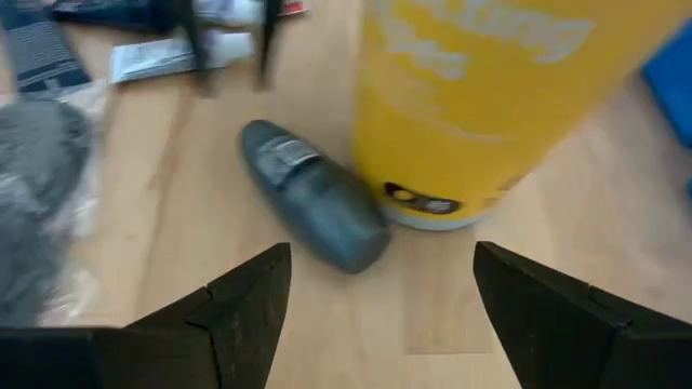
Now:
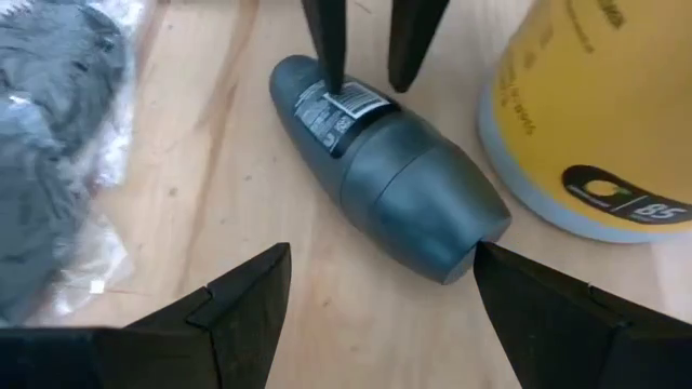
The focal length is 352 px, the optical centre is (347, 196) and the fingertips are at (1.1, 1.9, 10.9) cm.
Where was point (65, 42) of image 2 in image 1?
[43, 131]
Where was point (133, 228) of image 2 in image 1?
[100, 268]
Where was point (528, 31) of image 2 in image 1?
[363, 100]
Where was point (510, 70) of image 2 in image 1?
[358, 125]
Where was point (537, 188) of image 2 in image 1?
[380, 200]
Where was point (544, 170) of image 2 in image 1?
[376, 187]
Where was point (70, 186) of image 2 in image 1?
[50, 240]
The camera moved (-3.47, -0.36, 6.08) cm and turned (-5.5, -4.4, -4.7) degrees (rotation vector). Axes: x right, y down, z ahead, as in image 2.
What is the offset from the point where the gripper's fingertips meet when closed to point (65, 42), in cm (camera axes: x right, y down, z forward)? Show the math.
Match in image 1: (43, 131)
Lens distortion: small
Corrected for the turn = (43, 131) rotated by (5.5, 4.4, 4.7) degrees = (88, 77)
Shift in y = 77 − 42 = 35 px
Pixels from centre = 77 − 196 = -119 px
Depth = (focal length × move down − pixels from centre × move ahead) ÷ shift = (352 × (-0.36) − (-119) × 6.08) ÷ 35 = (-126.72 − (-723.52)) ÷ 35 = 596.8 ÷ 35 = 17.1 cm
Right of the camera ≈ -13.9 cm
Down from the camera ≈ -7.6 cm
From the fingertips = (right, down, depth) − fingertips = (-13.9, -7.6, 17.1) − (1.1, 1.9, 10.9) = (-15.0, -9.5, 6.2) cm
Would closing now pinch that exact spot? no
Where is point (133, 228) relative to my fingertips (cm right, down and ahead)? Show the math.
Match in image 1: (100, 268)
Lens distortion: small
Corrected for the turn = (100, 268) rotated by (5.5, 4.4, 4.7) degrees = (138, 213)
Shift in y = 213 − 228 = -15 px
Pixels from centre = 213 − 196 = 17 px
Depth = (focal length × move down − pixels from centre × move ahead) ÷ shift = (352 × (-0.36) − 17 × 6.08) ÷ (-15) = (-126.72 − 103.36) ÷ (-15) = -230.08 ÷ (-15) = 15.3 cm
Right of the camera = (x − centre x) × depth ÷ focal length = (133 − 347) × 15.3 ÷ 352 = -9.3 cm
Down from the camera = (y − centre y) × depth ÷ focal length = (228 − 196) × 15.3 ÷ 352 = 1.4 cm
From the fingertips = (right, down, depth) − fingertips = (-9.3, 1.4, 15.3) − (1.1, 1.9, 10.9) = (-10.4, -0.5, 4.4) cm
Would closing now pinch that exact spot? no
